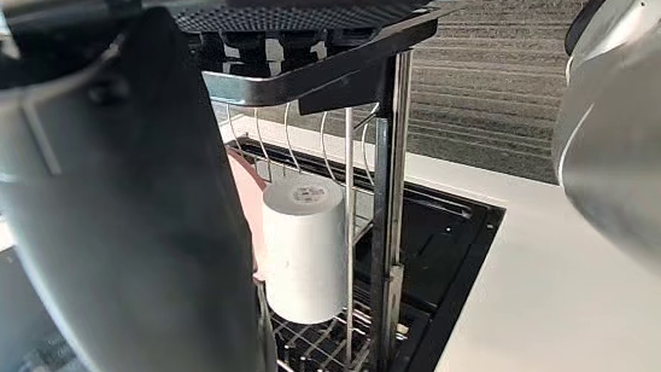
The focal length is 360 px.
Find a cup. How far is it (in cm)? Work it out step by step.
Location: (305, 250)
Endpoints: (304, 173), (307, 323)
Apparent size = sqrt((307 - 304)**2 + (323 - 173)**2) = 150 px
Physical size ~ 13.5 cm
Depth = focal length * physical size / apparent size = 360 * 13.5 / 150 = 32.4 cm
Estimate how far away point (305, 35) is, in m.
0.112
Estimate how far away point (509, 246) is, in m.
0.491
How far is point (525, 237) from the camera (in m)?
0.507
